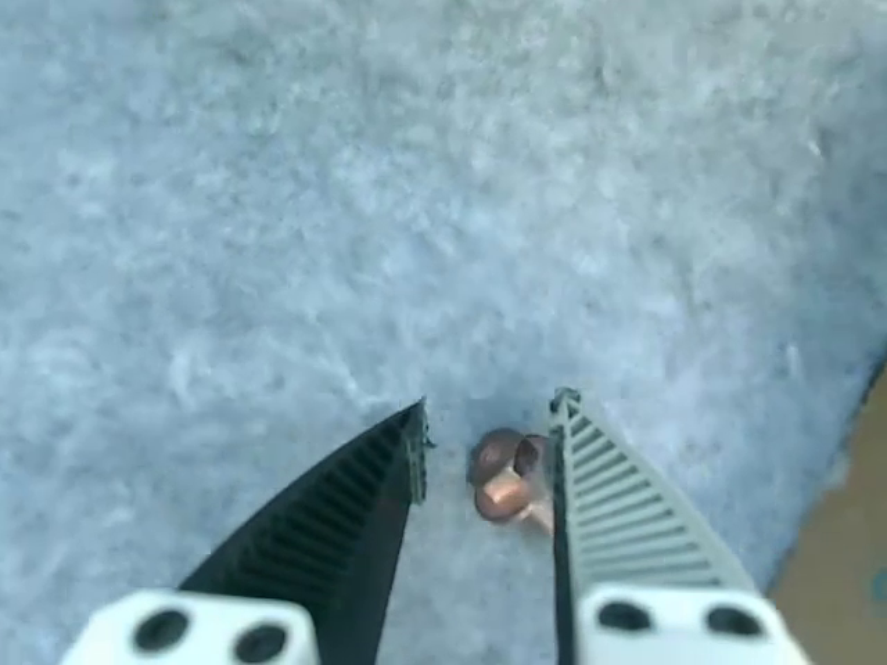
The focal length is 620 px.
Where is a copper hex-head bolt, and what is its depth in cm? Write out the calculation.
Position in the image: (506, 457)
Endpoints: (502, 428), (513, 520)
Size in the image = sqrt((513 - 502)^2 + (520 - 428)^2) = 93 px
True size ≈ 1.9 cm
Distance from the camera = focal length * true size / size in the image = 620 * 1.9 / 93 = 12.7 cm
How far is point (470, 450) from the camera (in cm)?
13.4
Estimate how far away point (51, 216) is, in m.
0.114
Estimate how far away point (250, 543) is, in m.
0.090
